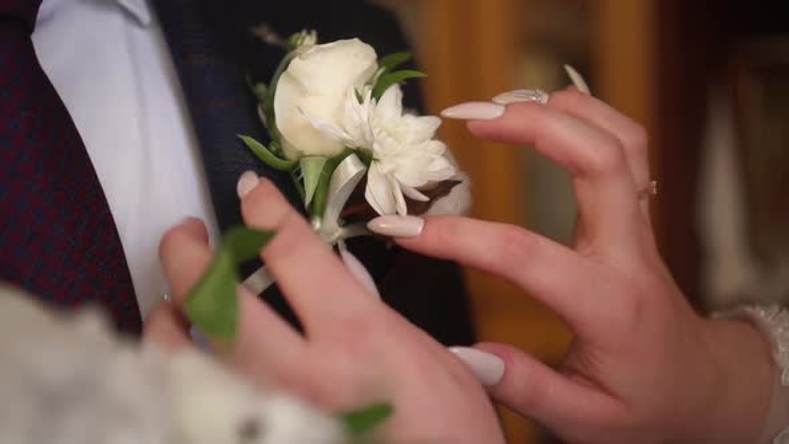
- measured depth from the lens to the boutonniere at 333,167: 45.7 centimeters
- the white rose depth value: 45.7 centimeters
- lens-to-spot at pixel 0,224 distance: 43.1 centimeters
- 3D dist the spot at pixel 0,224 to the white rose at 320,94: 11.7 centimeters
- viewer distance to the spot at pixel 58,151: 44.8 centimeters
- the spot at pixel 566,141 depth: 44.9 centimeters
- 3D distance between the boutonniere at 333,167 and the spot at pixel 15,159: 10.8 centimeters
